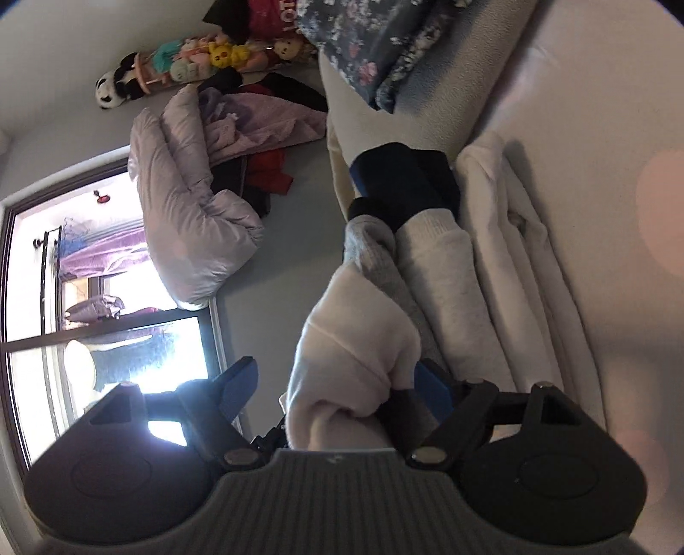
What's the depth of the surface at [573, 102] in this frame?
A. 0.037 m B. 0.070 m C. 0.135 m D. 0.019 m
C. 0.135 m
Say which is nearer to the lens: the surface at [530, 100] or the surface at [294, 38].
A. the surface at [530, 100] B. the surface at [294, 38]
A. the surface at [530, 100]
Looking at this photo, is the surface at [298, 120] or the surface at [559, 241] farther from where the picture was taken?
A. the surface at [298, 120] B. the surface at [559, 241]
A. the surface at [298, 120]
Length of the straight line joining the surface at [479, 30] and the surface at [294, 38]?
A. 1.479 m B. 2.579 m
A. 1.479 m
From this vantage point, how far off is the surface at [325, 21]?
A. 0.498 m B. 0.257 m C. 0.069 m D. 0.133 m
B. 0.257 m
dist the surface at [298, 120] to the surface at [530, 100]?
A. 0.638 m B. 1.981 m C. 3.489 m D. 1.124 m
D. 1.124 m
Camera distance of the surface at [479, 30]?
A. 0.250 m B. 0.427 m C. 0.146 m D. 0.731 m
C. 0.146 m
